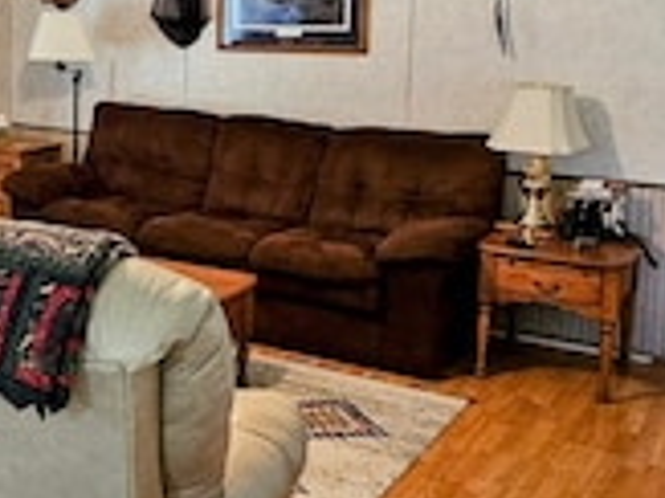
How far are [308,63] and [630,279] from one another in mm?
1745

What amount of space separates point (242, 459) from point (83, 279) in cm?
70

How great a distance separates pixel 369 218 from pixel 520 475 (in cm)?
163

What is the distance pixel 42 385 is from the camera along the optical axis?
1859 mm

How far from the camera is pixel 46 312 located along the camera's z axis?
6.12 feet

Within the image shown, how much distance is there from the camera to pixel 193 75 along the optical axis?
6.03 m

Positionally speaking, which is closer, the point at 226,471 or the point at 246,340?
the point at 226,471

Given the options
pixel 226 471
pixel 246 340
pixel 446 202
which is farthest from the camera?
pixel 446 202

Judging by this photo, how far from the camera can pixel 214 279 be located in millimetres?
4362

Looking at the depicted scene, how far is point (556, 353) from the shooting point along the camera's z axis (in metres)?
5.45

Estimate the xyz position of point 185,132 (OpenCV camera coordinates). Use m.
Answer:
(-0.75, -0.58, 5.82)

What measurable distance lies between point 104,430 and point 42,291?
10.5 inches

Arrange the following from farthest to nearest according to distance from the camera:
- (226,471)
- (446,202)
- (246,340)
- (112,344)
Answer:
(446,202) > (246,340) > (226,471) > (112,344)

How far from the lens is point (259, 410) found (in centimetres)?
268

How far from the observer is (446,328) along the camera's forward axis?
5.00 meters

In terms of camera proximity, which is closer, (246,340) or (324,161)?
(246,340)

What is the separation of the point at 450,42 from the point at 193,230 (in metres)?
1.46

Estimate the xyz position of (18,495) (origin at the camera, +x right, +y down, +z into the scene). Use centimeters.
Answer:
(-57, 45, 208)

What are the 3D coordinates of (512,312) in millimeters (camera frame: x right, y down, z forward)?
(734, 264, 5562)

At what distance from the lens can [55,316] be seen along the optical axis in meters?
1.87

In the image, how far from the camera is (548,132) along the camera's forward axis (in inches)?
192

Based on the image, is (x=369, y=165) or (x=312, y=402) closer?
(x=312, y=402)

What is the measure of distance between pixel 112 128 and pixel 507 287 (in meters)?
2.21
